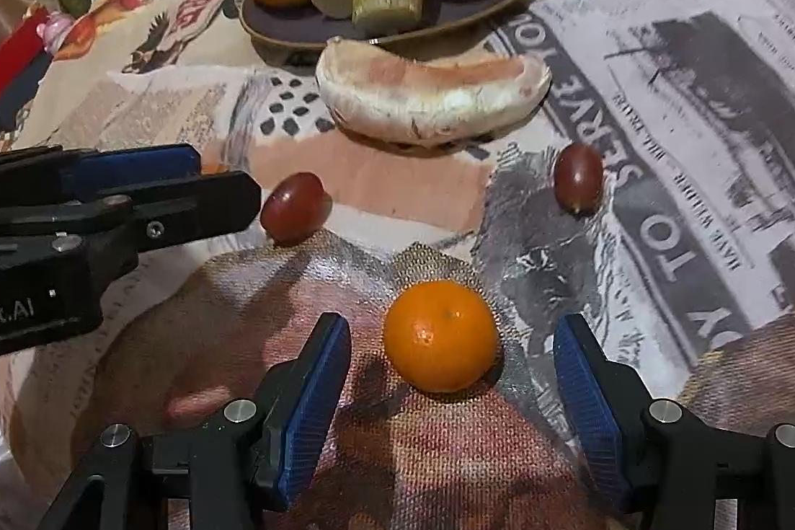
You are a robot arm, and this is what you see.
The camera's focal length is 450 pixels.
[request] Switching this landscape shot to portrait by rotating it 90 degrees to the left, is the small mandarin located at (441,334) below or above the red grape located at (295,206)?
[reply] above
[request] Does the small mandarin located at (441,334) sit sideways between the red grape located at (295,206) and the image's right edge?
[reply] yes
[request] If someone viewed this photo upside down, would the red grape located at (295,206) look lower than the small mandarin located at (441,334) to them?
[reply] yes
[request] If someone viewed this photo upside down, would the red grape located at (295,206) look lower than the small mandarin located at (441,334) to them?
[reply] yes
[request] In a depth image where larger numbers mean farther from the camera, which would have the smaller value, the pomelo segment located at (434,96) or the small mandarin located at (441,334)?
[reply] the small mandarin
